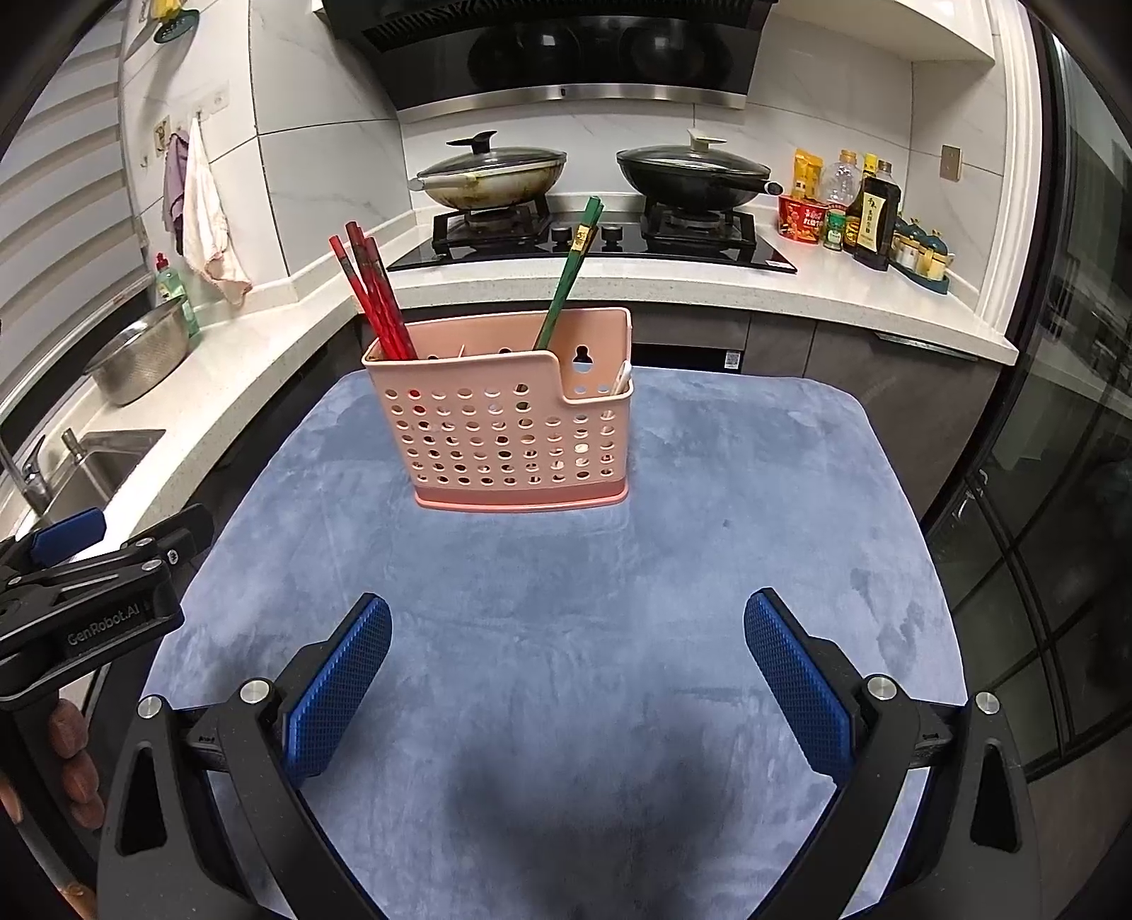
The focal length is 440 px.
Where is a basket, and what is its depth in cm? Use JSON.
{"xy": [504, 426], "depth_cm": 30.3}
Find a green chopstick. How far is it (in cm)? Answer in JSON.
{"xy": [587, 228], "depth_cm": 24.8}
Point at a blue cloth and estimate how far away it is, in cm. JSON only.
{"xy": [567, 736], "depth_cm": 23.3}
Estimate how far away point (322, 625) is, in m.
0.288
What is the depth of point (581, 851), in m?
0.179
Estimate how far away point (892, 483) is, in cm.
36.0
